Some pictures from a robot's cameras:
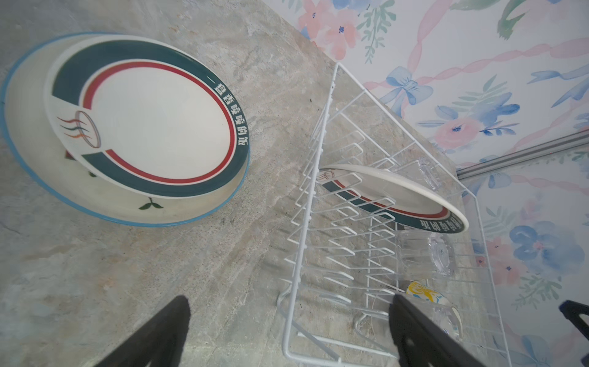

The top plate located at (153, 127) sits 22.7 cm from the camera.
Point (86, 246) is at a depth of 18.8 cm.
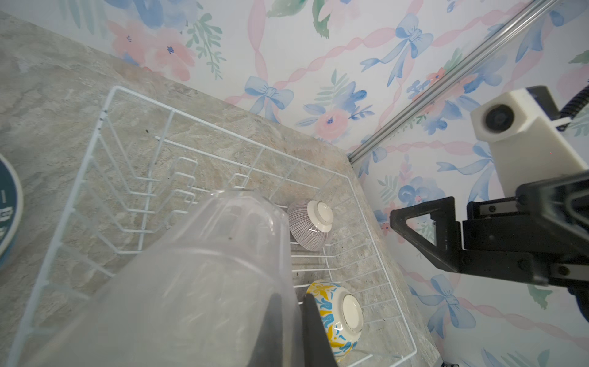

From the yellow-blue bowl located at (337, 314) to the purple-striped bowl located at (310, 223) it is 15.0 cm.
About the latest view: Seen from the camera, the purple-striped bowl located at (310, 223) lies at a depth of 40.7 cm.
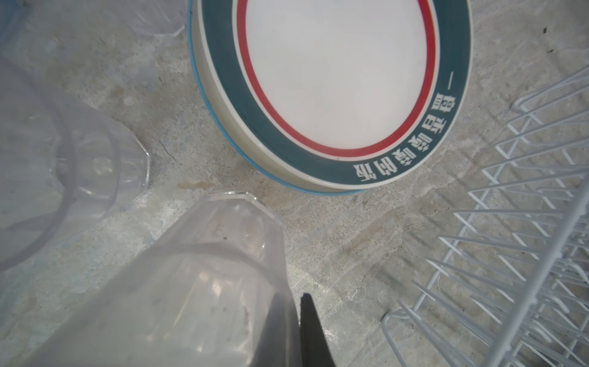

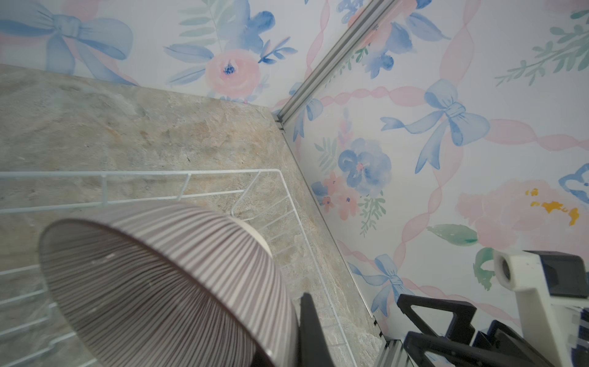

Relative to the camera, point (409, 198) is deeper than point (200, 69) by 8.0 cm.
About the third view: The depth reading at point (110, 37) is 15.5 cm.
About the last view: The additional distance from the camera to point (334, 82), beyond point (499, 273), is 39.4 cm.
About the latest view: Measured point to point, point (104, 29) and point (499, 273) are 57.9 cm apart.
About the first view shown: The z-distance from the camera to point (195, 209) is 21.9 cm.
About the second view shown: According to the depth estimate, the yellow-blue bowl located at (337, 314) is 32.7 cm from the camera.
